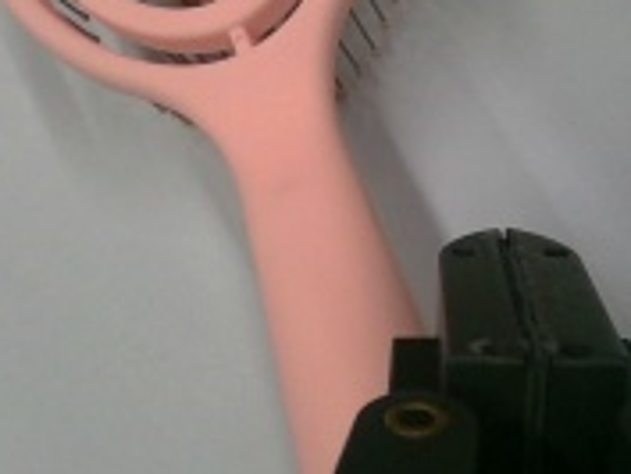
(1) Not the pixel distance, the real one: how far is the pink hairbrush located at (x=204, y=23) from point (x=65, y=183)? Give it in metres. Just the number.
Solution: 0.050
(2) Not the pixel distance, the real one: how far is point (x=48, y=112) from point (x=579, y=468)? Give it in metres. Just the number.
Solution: 0.134
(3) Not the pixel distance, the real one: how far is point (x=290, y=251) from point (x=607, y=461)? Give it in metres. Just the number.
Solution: 0.064
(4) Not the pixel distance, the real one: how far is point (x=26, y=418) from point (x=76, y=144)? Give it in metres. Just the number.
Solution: 0.055
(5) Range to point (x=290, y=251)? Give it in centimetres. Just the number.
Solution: 12.2
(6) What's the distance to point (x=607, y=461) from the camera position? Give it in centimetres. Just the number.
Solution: 6.9
